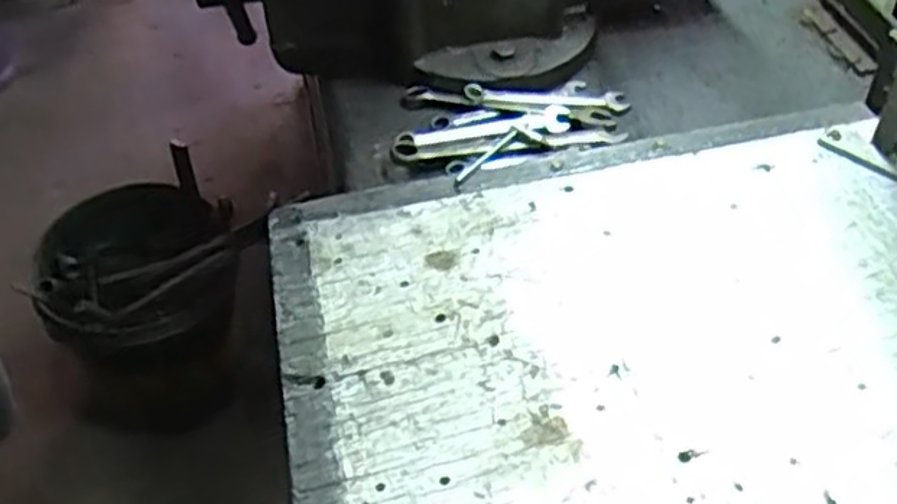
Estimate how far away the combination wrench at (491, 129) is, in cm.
86.5
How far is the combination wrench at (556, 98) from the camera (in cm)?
90.6
